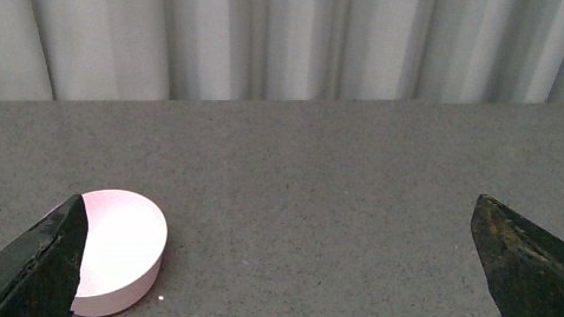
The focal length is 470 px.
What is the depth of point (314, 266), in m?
0.44
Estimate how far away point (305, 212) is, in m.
0.51
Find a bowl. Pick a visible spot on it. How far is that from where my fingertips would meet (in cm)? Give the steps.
Where the fingertips would meet: pixel (268, 206), depth ≈ 10.0 cm
Bowl: pixel (128, 230), depth ≈ 46.9 cm
Forward = object depth − fingertip depth = 46.9 − 10.0 = 36.9 cm
Right of the fingertips ≈ -11.2 cm
Down from the fingertips ≈ 10.7 cm
Total distance = √(forward² + right² + down²) = √(36.9² + (-11.2)² + 10.7²) = 40.0 cm
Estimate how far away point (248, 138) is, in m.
0.63
